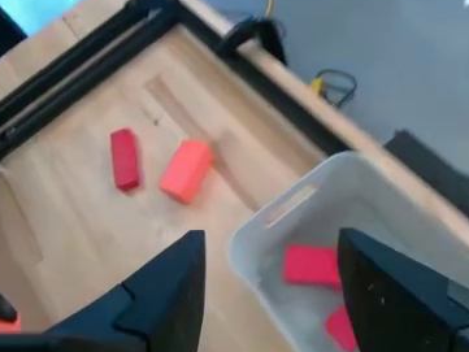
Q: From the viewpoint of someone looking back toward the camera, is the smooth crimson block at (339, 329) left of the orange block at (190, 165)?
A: Yes.
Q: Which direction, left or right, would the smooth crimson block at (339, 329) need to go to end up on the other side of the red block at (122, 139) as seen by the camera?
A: Left.
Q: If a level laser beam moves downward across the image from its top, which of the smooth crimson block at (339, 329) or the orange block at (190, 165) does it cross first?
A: The orange block.
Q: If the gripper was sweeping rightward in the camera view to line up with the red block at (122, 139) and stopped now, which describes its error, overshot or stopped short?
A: Overshot.
